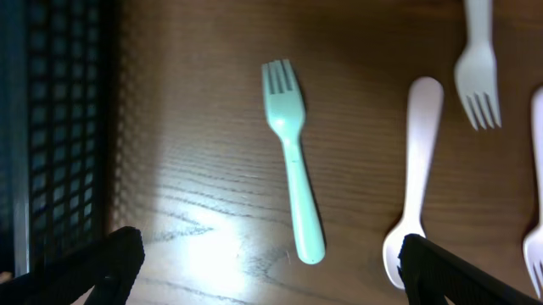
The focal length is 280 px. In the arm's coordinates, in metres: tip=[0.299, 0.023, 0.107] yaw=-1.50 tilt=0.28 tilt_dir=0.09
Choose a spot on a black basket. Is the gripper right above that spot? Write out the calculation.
Black basket: pixel (55, 30)
Spot straight below the gripper: (270, 173)
Error right in the image ≈ -0.116 m
Error up in the image ≈ 0.090 m
Image right, in the arm's axes = (cos(yaw), sin(yaw)) = (cos(-1.50), sin(-1.50)) = (0.071, -0.997)
Image up, in the arm's axes = (-sin(yaw), cos(yaw)) = (0.997, 0.071)
Move = error right · image right + error up · image up = -0.116 · (0.071, -0.997) + 0.090 · (0.997, 0.071) = (0.081, 0.122) m
Target = tip + move = (0.299, 0.023) + (0.081, 0.122) = (0.380, 0.145) m
Length of the move = √(0.081² + 0.122²) = 0.146 m
Lined up (within 0.02 m)? 0.146 ≥ 0.02, so no
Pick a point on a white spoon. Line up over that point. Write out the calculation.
White spoon: pixel (427, 90)
Spot straight below the gripper: (270, 173)
Error right in the image ≈ 0.111 m
Error up in the image ≈ 0.064 m
Image right, in the arm's axes = (cos(yaw), sin(yaw)) = (cos(-1.50), sin(-1.50)) = (0.071, -0.997)
Image up, in the arm's axes = (-sin(yaw), cos(yaw)) = (0.997, 0.071)
Move = error right · image right + error up · image up = 0.111 · (0.071, -0.997) + 0.064 · (0.997, 0.071) = (0.072, -0.106) m
Target = tip + move = (0.299, 0.023) + (0.072, -0.106) = (0.371, -0.083) m
Length of the move = √(0.072² + (-0.106)²) = 0.128 m
Lined up to begin with (within 0.02 m)? 0.128 ≥ 0.02, so no
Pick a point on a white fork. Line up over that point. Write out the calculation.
White fork: pixel (476, 76)
Spot straight below the gripper: (270, 173)
Error right in the image ≈ 0.145 m
Error up in the image ≈ 0.074 m
Image right, in the arm's axes = (cos(yaw), sin(yaw)) = (cos(-1.50), sin(-1.50)) = (0.071, -0.997)
Image up, in the arm's axes = (-sin(yaw), cos(yaw)) = (0.997, 0.071)
Move = error right · image right + error up · image up = 0.145 · (0.071, -0.997) + 0.074 · (0.997, 0.071) = (0.084, -0.139) m
Target = tip + move = (0.299, 0.023) + (0.084, -0.139) = (0.383, -0.116) m
Length of the move = √(0.084² + (-0.139)²) = 0.162 m
Lined up to begin with (within 0.02 m)? 0.162 ≥ 0.02, so no
